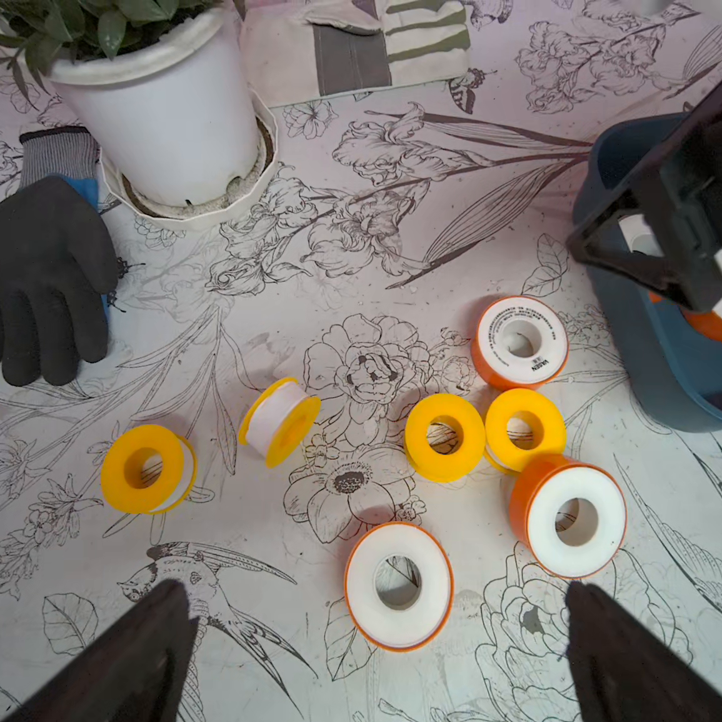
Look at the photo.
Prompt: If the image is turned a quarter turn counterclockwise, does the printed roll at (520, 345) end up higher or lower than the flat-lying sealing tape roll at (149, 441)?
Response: Higher.

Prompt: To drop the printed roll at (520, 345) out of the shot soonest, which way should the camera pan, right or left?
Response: Left.

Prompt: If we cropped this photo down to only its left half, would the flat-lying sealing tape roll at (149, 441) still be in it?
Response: Yes.

